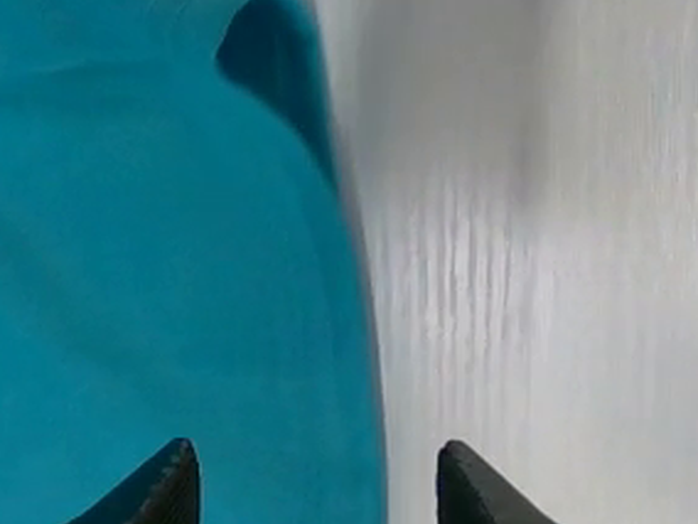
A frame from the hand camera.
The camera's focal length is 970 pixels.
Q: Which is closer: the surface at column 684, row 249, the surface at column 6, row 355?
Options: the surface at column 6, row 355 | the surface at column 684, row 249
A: the surface at column 684, row 249
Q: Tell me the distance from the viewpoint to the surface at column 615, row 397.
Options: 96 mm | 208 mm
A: 208 mm
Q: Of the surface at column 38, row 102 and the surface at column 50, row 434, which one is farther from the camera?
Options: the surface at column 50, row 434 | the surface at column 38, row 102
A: the surface at column 50, row 434
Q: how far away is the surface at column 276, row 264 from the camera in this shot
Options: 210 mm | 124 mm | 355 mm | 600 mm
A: 210 mm
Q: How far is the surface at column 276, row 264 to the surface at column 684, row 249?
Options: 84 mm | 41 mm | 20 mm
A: 84 mm
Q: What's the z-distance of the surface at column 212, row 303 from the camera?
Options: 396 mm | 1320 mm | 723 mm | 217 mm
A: 217 mm
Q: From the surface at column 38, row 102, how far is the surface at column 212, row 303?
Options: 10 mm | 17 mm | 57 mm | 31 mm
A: 57 mm
